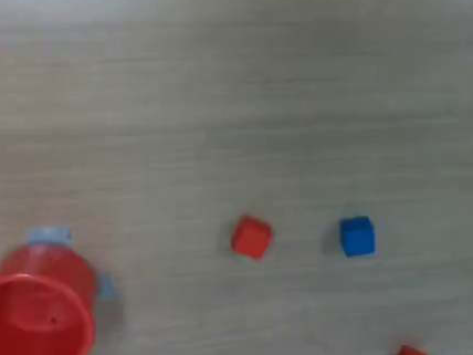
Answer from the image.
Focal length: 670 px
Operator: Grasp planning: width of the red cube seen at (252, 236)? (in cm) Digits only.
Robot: 3.0
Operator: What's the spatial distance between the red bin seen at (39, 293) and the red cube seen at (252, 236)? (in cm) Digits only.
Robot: 18.0
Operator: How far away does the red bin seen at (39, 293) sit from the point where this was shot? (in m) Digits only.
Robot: 0.557
